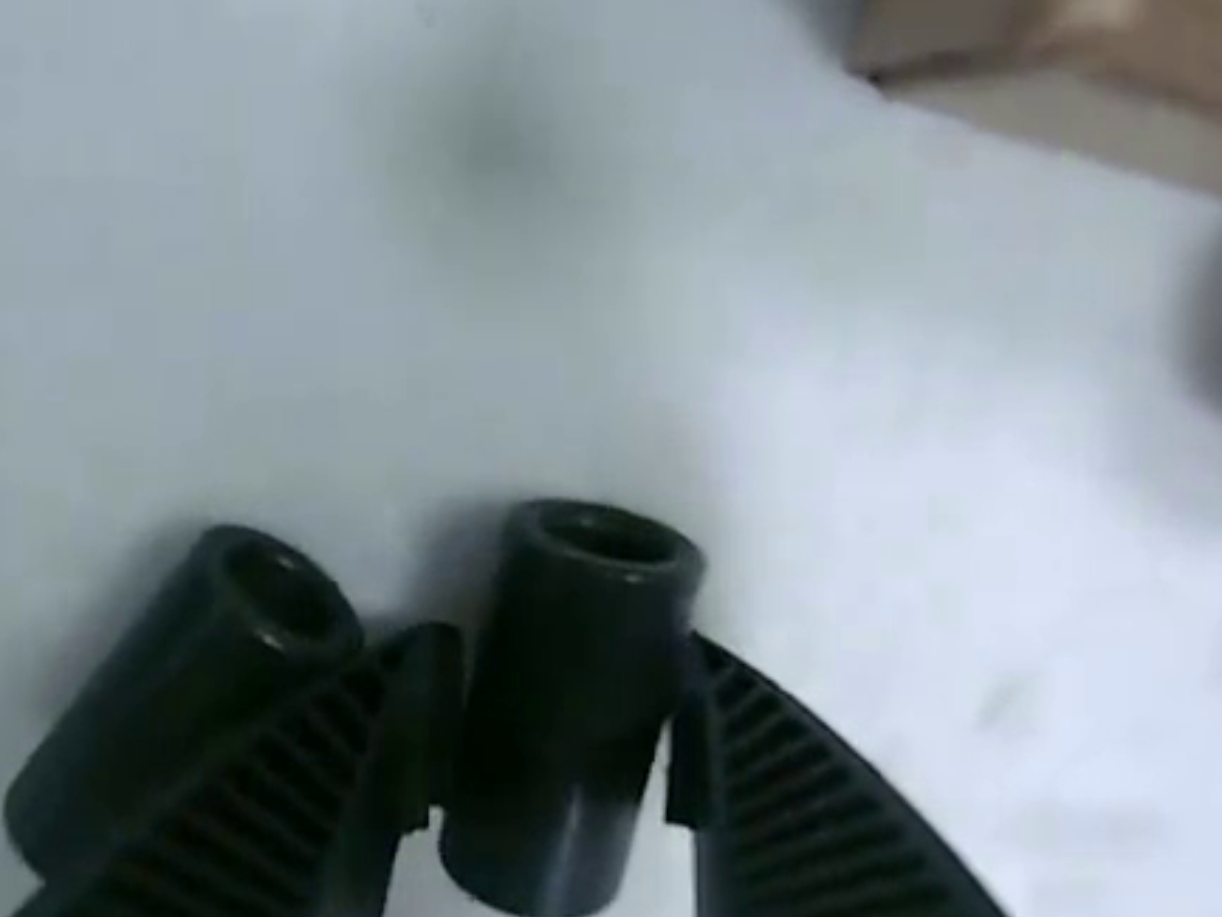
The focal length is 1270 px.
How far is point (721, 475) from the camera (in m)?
0.112
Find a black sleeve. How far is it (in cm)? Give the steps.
Position in the image: (579, 593)
Edge pixels: (471, 693), (662, 730)
Size in the image = sqrt((662 - 471)**2 + (730 - 693)**2) = 195 px
Real size ~ 1.7 cm
Distance = focal length * real size / size in the image = 1270 * 1.7 / 195 = 11.1 cm
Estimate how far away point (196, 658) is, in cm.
11.2
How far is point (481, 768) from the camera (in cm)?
11.4
